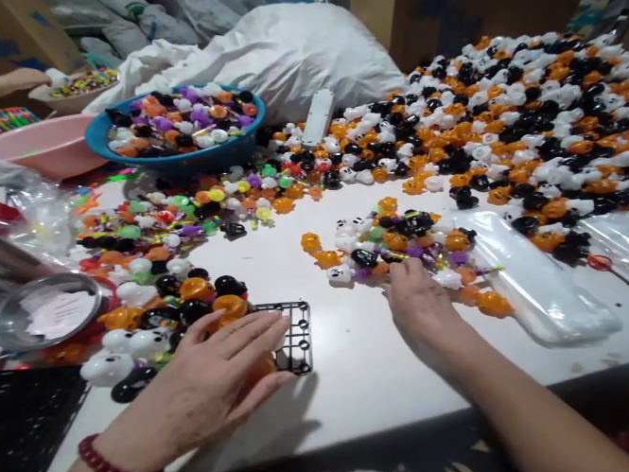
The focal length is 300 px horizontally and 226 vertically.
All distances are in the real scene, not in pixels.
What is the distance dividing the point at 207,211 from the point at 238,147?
0.686ft

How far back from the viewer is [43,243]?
1.914 feet

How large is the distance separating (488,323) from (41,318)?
653 millimetres

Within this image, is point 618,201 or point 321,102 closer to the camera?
point 618,201

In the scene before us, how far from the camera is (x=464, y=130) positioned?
68.2cm

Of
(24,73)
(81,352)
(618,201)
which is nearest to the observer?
(81,352)

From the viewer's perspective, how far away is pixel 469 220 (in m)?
0.544

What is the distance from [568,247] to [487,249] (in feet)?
0.403

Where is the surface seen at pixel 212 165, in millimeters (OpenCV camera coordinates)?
(-211, -196, 640)

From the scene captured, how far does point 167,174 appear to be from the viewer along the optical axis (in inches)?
27.12

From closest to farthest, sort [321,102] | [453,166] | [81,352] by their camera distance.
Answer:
[81,352], [453,166], [321,102]

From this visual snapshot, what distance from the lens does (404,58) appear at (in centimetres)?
96.7

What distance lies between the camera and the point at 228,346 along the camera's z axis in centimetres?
27.1

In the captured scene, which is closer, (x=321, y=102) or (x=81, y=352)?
(x=81, y=352)

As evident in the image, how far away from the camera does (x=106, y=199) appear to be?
2.495 ft

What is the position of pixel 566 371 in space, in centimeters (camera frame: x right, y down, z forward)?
(31.0, 22.1, 35.3)

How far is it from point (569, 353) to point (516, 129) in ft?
2.040

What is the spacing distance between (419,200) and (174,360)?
0.567m

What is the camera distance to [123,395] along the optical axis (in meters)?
0.286

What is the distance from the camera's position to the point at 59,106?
1.108m

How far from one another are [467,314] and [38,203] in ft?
2.830

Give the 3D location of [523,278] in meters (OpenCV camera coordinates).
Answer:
(0.315, 0.084, 0.436)

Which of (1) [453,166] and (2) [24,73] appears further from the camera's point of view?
(2) [24,73]
